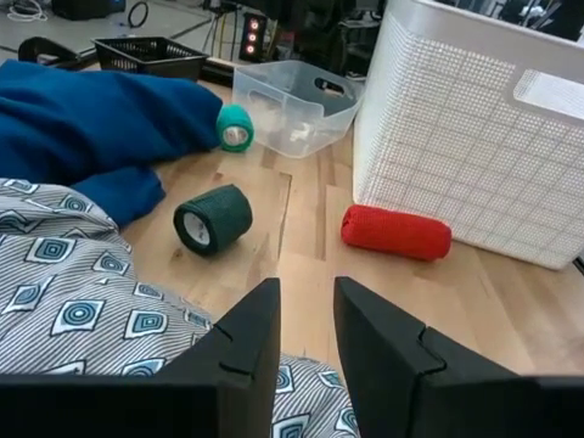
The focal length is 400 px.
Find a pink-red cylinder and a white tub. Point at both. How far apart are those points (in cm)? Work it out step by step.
Pink-red cylinder: at (394, 231), depth ≈ 37.7 cm
White tub: at (489, 159), depth ≈ 37.4 cm
Gap across the image ≈ 11.4 cm
Depth gap = 37.7 - 37.4 = 0.3 cm
Total distance = sqrt(gap across the image^2 + depth gap^2) = sqrt(11.4^2 + 0.3^2) = 11.4 cm
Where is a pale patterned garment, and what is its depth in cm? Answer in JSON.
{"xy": [16, 305], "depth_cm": 15.8}
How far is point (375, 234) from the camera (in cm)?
37.7
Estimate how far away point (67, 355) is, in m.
0.144
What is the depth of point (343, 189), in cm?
49.2
